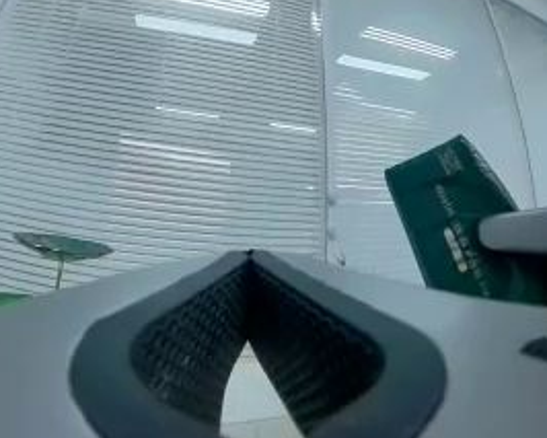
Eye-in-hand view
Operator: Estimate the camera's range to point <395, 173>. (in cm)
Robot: around 23.4 centimetres
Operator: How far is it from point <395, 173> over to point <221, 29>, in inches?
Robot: around 35.8 inches
